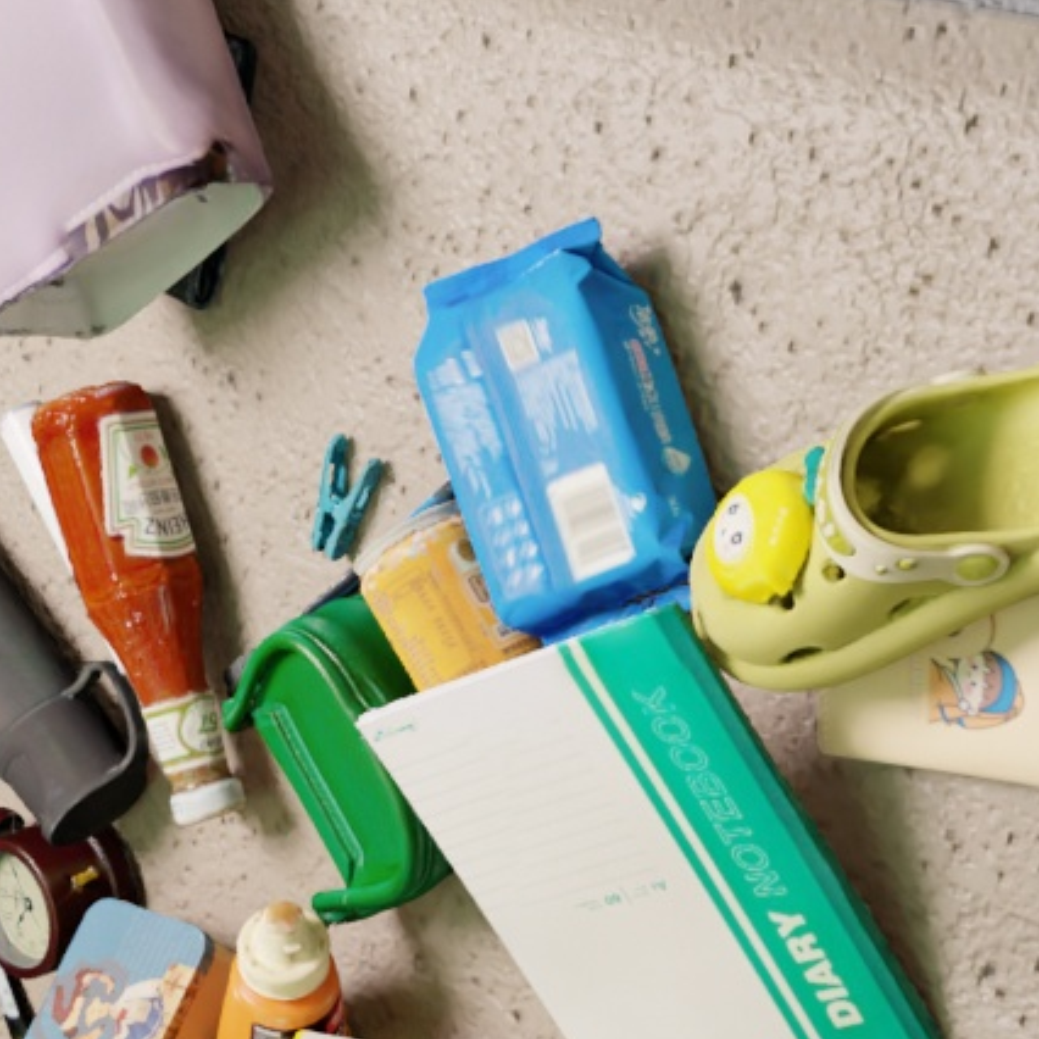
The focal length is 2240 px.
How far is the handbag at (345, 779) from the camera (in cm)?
97.3
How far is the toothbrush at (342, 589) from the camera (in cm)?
99.0
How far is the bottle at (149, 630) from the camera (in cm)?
103.9
